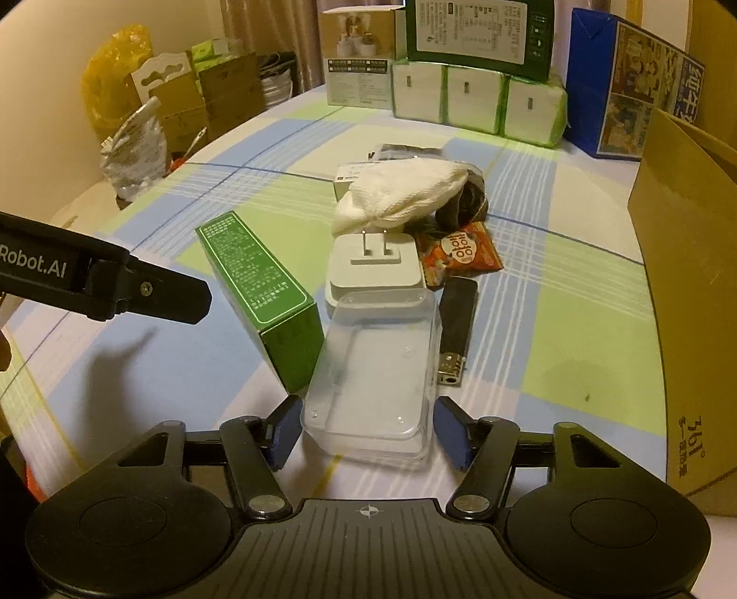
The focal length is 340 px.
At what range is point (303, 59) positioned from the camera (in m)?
1.36

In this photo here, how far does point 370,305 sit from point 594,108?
17.87 inches

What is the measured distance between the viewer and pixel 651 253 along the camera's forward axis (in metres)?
0.24

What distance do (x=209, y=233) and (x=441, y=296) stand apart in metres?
0.16

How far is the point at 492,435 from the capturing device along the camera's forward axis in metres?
0.08

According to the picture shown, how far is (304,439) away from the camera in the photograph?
0.17 metres

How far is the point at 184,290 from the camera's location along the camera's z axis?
123 mm

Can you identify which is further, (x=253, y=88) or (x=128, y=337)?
(x=253, y=88)

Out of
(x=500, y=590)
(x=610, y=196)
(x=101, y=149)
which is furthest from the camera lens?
(x=101, y=149)

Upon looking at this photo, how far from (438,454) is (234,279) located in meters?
0.14

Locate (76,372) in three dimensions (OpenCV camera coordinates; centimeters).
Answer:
(-23.2, 5.3, 20.1)

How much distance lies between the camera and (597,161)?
402 millimetres

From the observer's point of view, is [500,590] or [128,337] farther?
[128,337]

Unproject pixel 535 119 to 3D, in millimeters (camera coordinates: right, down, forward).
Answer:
(229, -252, 398)

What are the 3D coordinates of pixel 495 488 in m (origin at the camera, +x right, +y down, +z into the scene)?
(0.026, 0.038, 0.060)

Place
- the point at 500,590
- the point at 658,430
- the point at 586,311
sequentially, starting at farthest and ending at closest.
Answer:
the point at 586,311, the point at 658,430, the point at 500,590

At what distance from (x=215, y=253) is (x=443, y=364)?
0.477 ft

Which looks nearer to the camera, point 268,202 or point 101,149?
point 268,202

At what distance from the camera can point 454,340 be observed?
7.89 inches

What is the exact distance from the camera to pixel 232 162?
42.8cm

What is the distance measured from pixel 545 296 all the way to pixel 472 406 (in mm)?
109

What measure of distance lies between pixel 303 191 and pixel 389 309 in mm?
199

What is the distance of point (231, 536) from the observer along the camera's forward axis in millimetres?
45
